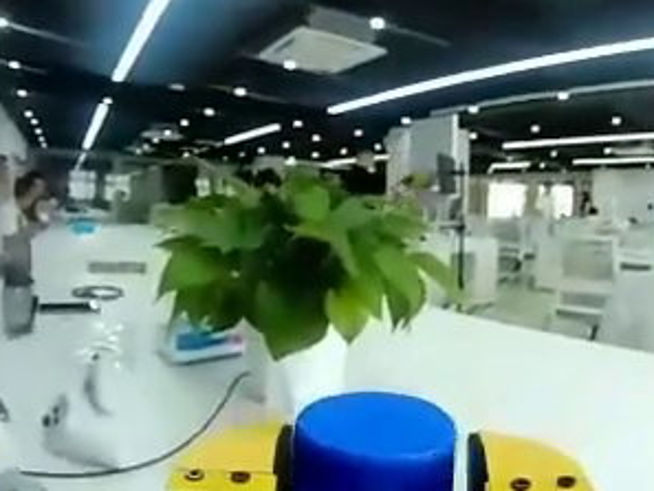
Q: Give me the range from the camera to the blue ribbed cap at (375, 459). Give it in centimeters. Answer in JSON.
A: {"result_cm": 9}
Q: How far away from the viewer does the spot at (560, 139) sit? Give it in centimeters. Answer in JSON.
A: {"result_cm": 464}
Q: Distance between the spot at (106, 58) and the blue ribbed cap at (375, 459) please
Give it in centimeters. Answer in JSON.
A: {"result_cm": 518}
